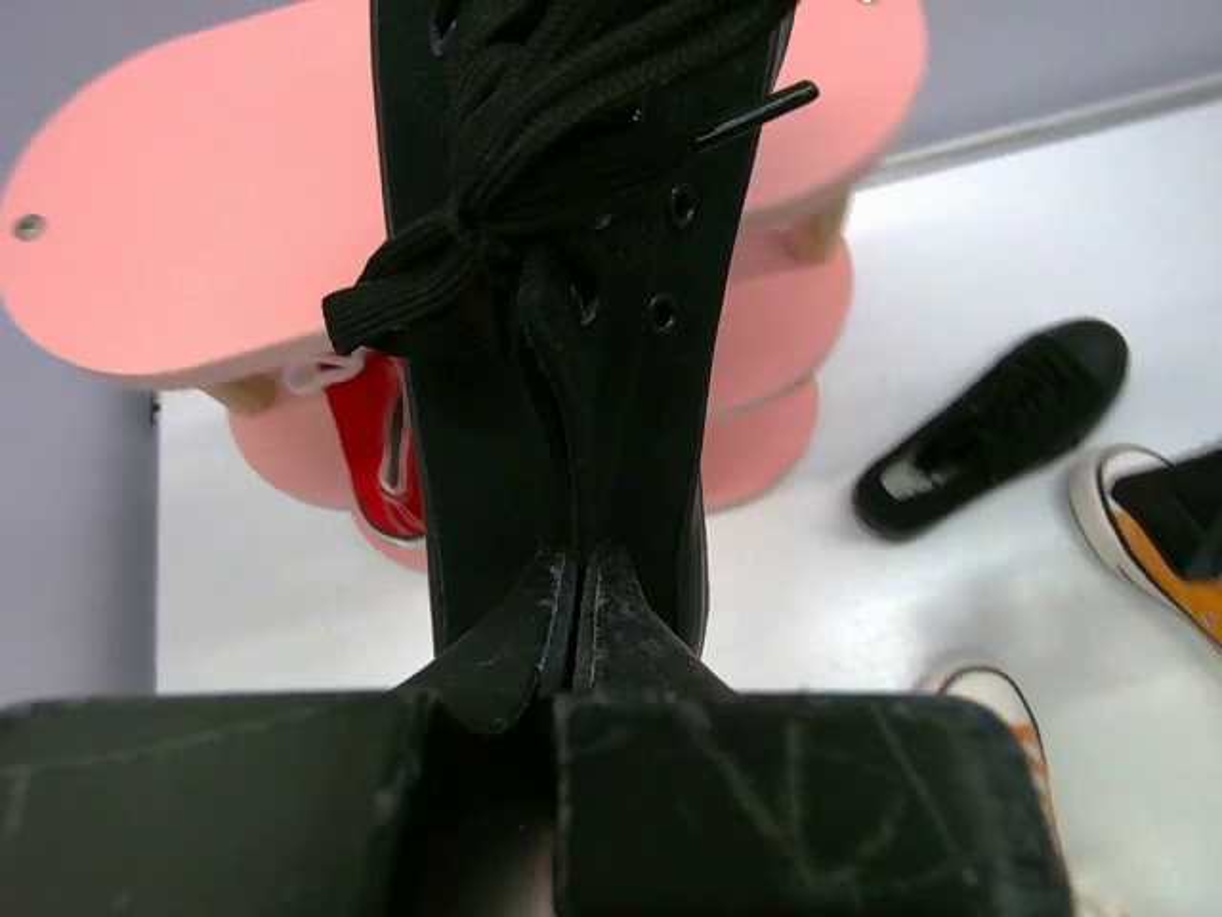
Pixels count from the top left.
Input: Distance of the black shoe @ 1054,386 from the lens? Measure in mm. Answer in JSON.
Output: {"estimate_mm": 555}
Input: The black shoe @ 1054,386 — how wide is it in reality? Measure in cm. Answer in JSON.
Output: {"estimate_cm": 7.4}
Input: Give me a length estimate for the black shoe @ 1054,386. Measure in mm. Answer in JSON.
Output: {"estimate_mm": 248}
